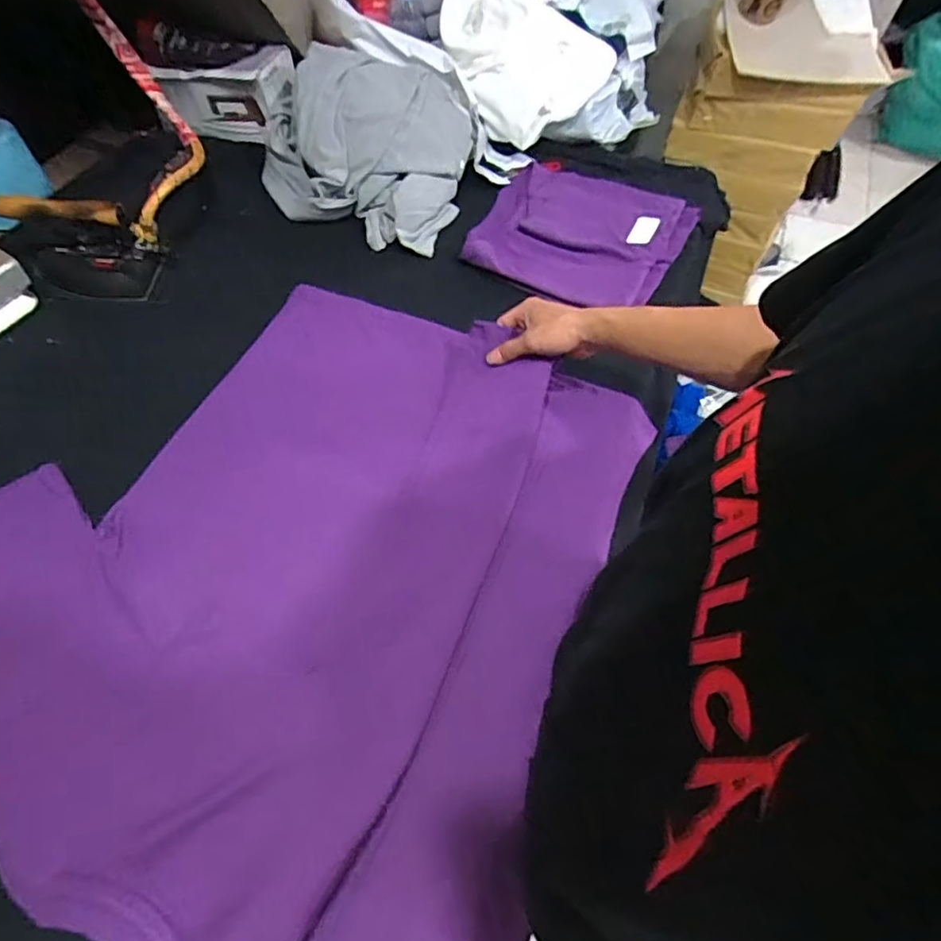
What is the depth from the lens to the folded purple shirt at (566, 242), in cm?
92.7
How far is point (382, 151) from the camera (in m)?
0.885
